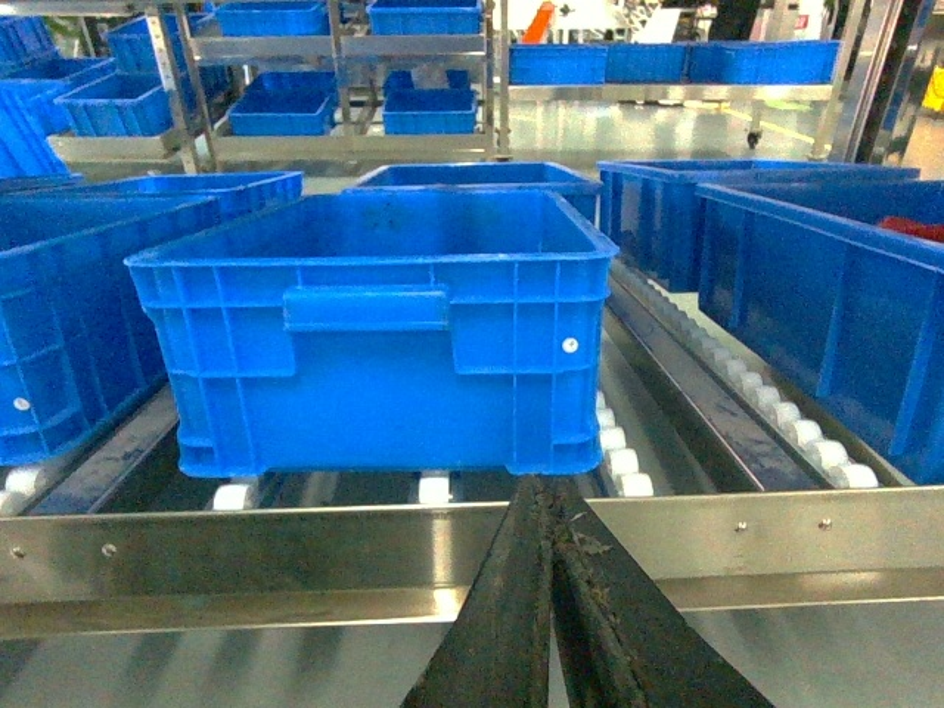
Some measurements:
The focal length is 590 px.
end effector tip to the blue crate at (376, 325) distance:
11.1 in
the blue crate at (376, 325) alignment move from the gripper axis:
Left by 3.1 in, down by 3.7 in
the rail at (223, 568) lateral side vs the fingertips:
Left
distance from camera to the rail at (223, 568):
15.2 in
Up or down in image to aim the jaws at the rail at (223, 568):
Down
